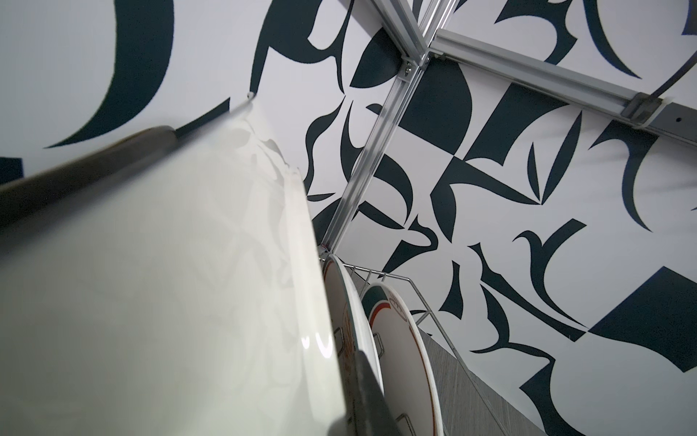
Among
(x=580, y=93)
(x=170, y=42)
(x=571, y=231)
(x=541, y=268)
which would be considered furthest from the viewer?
(x=541, y=268)

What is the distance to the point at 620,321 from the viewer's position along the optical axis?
386 millimetres

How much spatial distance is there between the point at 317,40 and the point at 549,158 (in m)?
0.406

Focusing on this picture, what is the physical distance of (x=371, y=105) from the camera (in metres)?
0.465

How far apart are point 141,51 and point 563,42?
1.798 feet

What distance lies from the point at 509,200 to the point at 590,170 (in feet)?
0.361

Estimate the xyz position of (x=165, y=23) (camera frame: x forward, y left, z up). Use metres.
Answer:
(0.178, 0.122, 0.136)

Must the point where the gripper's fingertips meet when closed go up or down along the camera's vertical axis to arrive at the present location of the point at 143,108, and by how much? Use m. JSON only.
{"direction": "up", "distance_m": 0.135}

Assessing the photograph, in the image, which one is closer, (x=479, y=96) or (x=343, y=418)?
(x=343, y=418)

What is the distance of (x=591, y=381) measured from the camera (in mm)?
415

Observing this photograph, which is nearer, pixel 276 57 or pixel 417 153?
pixel 276 57

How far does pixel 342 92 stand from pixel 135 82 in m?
0.271

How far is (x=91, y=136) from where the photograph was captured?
0.178 m

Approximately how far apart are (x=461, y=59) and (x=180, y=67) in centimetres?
43.9

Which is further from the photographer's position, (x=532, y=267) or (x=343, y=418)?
(x=532, y=267)

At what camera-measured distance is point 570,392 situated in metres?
0.432

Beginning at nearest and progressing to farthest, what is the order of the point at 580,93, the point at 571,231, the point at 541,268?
the point at 580,93 → the point at 571,231 → the point at 541,268

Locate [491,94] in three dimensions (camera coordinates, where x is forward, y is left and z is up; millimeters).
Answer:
(428, -280, 209)

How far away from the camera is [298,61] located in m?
0.285

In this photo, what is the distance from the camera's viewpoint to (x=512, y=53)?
0.385 m

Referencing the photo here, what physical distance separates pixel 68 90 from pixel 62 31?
0.031 meters

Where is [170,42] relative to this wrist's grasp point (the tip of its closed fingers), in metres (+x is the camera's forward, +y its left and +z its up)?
(0.092, 0.122, 0.178)

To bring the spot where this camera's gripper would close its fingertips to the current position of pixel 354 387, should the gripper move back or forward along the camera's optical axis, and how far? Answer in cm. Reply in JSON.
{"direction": "back", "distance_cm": 2.4}

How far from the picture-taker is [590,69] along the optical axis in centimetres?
36.2

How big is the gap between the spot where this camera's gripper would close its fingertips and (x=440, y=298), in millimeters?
501

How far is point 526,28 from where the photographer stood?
392 millimetres

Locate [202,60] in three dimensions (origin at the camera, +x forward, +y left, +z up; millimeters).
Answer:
(209, 111, 129)
